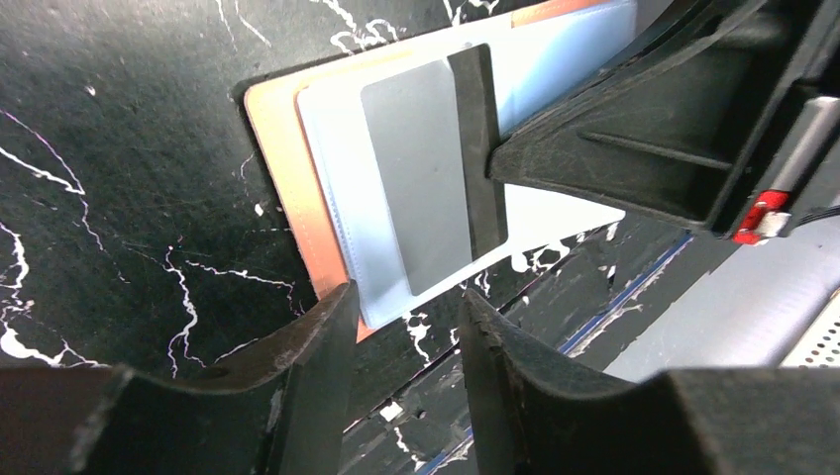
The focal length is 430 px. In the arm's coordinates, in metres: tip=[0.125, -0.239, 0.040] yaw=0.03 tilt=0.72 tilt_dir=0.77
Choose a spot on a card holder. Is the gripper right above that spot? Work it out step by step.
Card holder: pixel (282, 159)
Where the gripper would land: (377, 269)
Gap right in the picture ≈ -0.030 m
Gap up in the picture ≈ 0.046 m
Picture right, in the arm's axes = (cos(yaw), sin(yaw)) = (cos(0.03), sin(0.03)) = (1.000, 0.030)
Picture up, in the arm's axes = (-sin(yaw), cos(yaw)) = (-0.030, 1.000)
Move = gap right × picture right + gap up × picture up = -0.030 × (1.000, 0.030) + 0.046 × (-0.030, 1.000) = (-0.031, 0.045) m
Target = tip + move = (0.125, -0.239) + (-0.031, 0.045) = (0.094, -0.194) m
Length of the move = √((-0.031)² + 0.045²) = 0.055 m
Lined up (within 0.02 m)? 0.055 ≥ 0.02, so no
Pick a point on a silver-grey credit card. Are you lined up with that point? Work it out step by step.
Silver-grey credit card: pixel (421, 173)
Where the gripper would land: (377, 269)
Gap right in the picture ≈ 0.019 m
Gap up in the picture ≈ 0.035 m
Picture right, in the arm's axes = (cos(yaw), sin(yaw)) = (cos(0.03), sin(0.03)) = (1.000, 0.030)
Picture up, in the arm's axes = (-sin(yaw), cos(yaw)) = (-0.030, 1.000)
Move = gap right × picture right + gap up × picture up = 0.019 × (1.000, 0.030) + 0.035 × (-0.030, 1.000) = (0.018, 0.036) m
Target = tip + move = (0.125, -0.239) + (0.018, 0.036) = (0.143, -0.203) m
Length of the move = √(0.018² + 0.036²) = 0.040 m
Lined up (within 0.02 m)? 0.040 ≥ 0.02, so no
